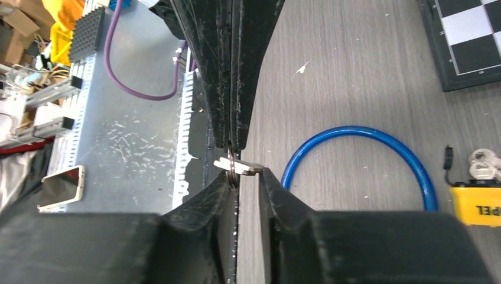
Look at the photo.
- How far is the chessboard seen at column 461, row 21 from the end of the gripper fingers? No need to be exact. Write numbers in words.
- two hundred ninety-nine millimetres
